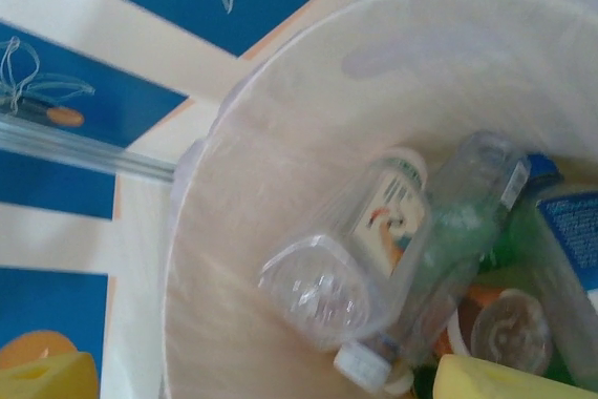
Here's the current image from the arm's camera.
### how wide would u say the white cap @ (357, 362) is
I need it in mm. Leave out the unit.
21

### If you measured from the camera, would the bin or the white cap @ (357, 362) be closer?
bin

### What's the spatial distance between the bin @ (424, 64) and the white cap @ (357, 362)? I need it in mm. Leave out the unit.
168

